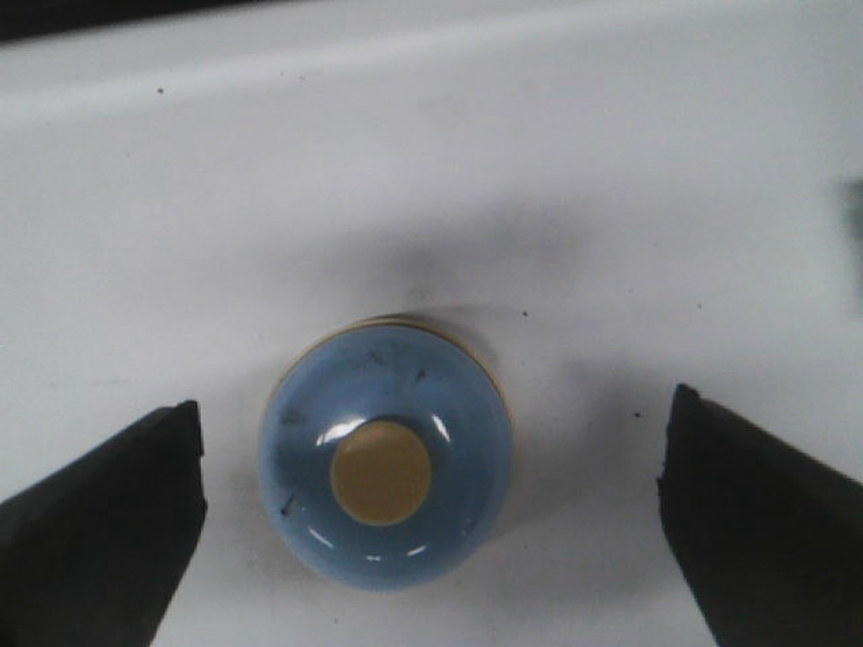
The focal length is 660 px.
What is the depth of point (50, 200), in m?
0.17
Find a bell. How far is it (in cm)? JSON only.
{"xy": [387, 469], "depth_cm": 13.5}
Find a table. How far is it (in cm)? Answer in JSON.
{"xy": [406, 177], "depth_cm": 18.1}
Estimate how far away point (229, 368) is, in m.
0.17
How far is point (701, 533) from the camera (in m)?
0.09
